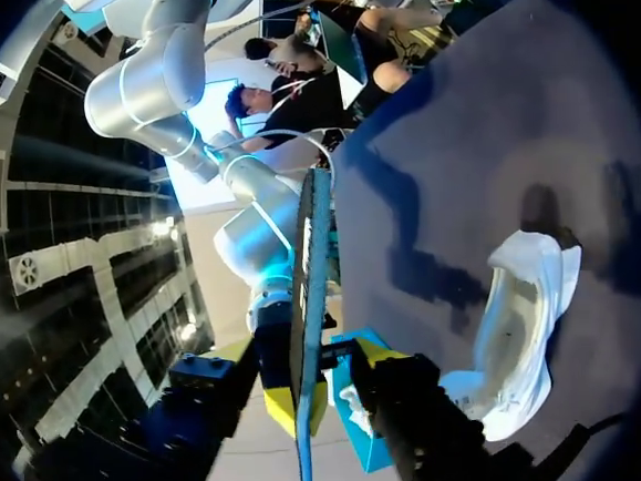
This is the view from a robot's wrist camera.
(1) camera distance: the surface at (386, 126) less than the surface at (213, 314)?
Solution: yes
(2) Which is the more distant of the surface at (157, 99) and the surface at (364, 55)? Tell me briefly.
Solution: The surface at (364, 55) is further.
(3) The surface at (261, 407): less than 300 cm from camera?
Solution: yes
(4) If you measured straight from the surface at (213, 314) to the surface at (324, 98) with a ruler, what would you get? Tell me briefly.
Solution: It comes to 238.0 cm.
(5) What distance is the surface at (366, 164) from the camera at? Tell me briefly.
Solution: It's roughly 63.3 cm from the lens.
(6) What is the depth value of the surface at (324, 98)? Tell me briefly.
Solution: Approximately 116.2 cm.
